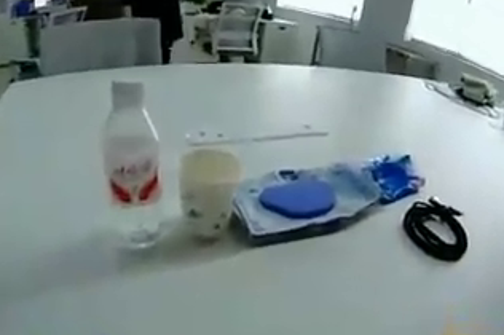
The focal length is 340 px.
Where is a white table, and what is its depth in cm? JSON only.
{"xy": [283, 313], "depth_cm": 30.3}
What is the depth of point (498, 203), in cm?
57.7
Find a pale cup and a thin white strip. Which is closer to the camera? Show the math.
Pale cup: pixel (209, 192), depth ≈ 33.3 cm
Thin white strip: pixel (252, 136), depth ≈ 62.5 cm
Comparison: 33.3 < 62.5
Closer: pale cup
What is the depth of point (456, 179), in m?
0.63
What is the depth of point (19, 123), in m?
0.54
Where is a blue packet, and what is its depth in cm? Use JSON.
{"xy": [394, 176], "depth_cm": 55.3}
